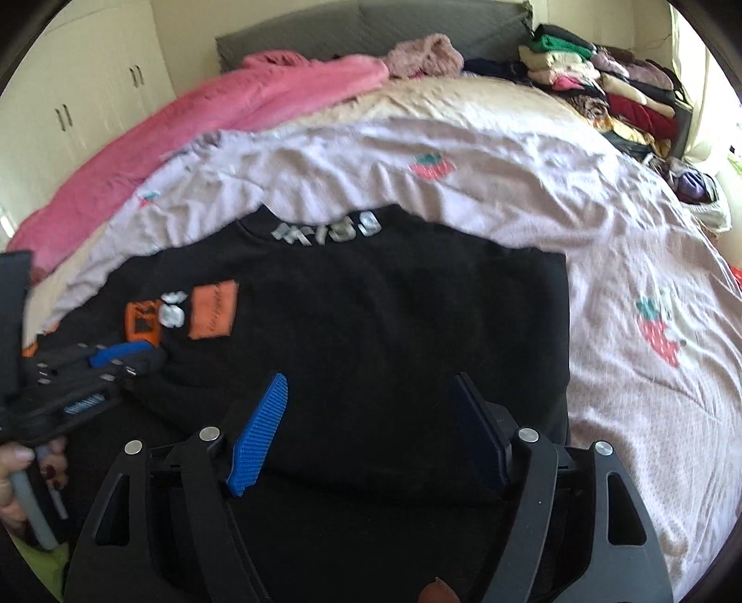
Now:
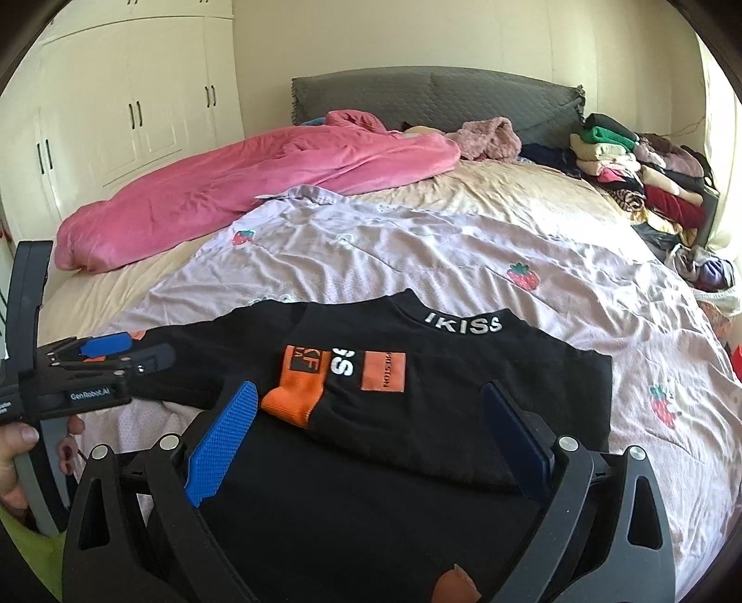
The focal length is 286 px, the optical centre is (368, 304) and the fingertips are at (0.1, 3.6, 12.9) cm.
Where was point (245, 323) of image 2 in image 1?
[111, 288]
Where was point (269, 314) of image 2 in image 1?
[129, 272]
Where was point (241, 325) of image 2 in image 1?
[110, 292]
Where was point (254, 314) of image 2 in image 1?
[118, 276]
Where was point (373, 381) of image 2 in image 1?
[201, 327]
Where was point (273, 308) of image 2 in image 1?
[134, 265]
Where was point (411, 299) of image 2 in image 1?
[264, 216]
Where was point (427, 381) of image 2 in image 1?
[257, 317]
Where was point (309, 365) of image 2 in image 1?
[147, 323]
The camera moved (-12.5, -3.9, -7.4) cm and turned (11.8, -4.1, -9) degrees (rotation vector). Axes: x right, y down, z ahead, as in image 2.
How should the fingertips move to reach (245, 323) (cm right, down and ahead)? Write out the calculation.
Match in image 1: (111, 288)
Lens distortion: too large to triangulate
Depth by eye ≈ 32.6 cm
Right of the camera ≈ -15.0 cm
Down from the camera ≈ 2.2 cm
Offset = (right, down, depth) - fingertips = (-15.0, 2.2, 32.6) - (0.1, 3.6, 12.9) = (-15.1, -1.4, 19.7) cm
Would closing now pinch that exact spot? no
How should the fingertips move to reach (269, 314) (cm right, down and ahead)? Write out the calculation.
Match in image 1: (129, 272)
Lens distortion: too large to triangulate
Depth by eye ≈ 33.4 cm
Right of the camera ≈ -12.1 cm
Down from the camera ≈ 1.2 cm
Offset = (right, down, depth) - fingertips = (-12.1, 1.2, 33.4) - (0.1, 3.6, 12.9) = (-12.2, -2.4, 20.5) cm
Would closing now pinch that exact spot? no
